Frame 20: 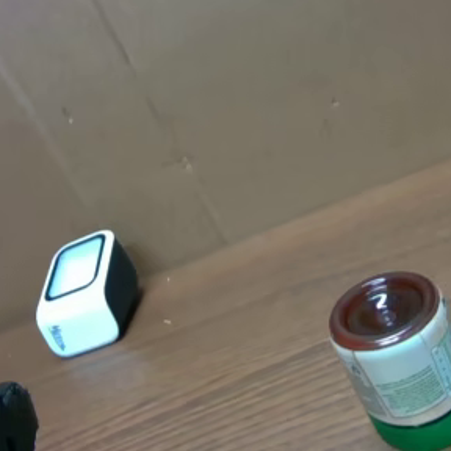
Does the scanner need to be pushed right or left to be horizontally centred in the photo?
right
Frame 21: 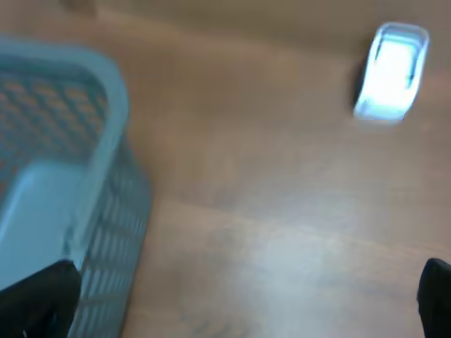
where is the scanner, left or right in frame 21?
right
